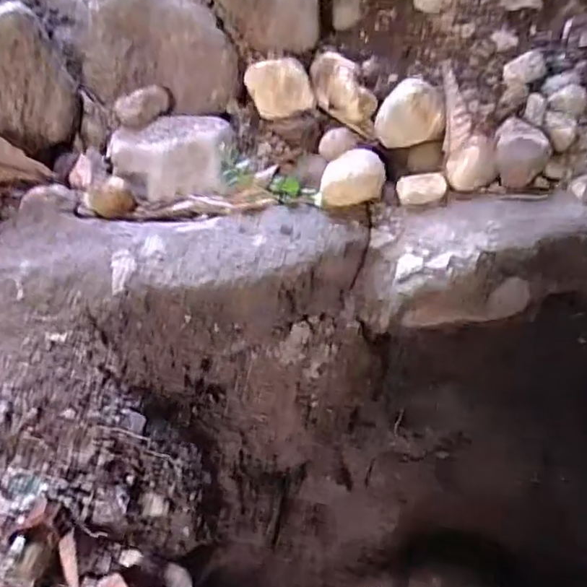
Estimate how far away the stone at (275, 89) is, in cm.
72.0
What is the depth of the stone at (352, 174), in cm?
66.5
